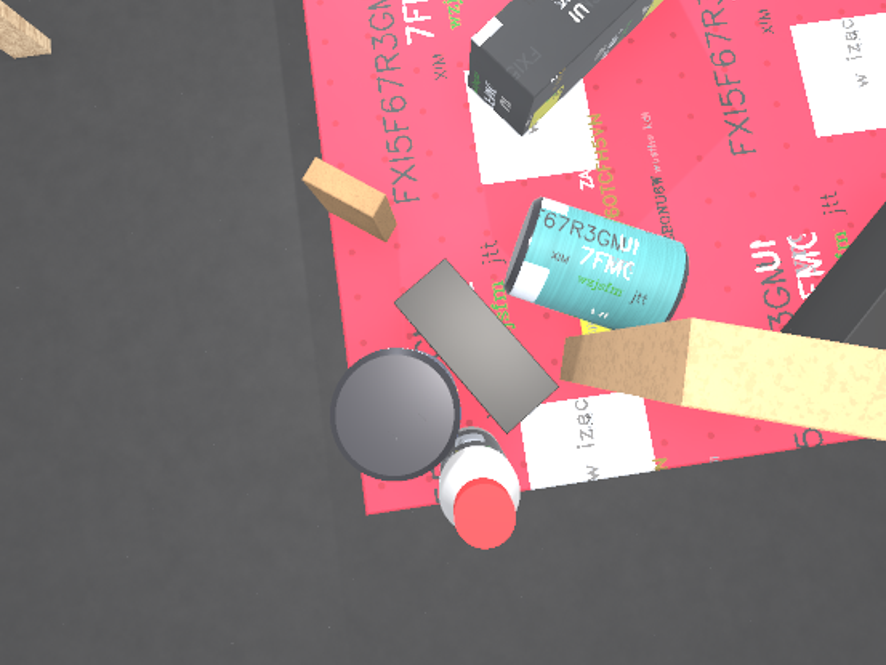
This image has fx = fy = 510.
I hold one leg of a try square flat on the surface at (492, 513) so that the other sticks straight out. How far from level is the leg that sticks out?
90 deg
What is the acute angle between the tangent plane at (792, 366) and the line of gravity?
90 deg
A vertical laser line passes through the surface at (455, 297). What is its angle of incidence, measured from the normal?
0 deg
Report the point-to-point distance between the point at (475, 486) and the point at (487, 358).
3.6 in
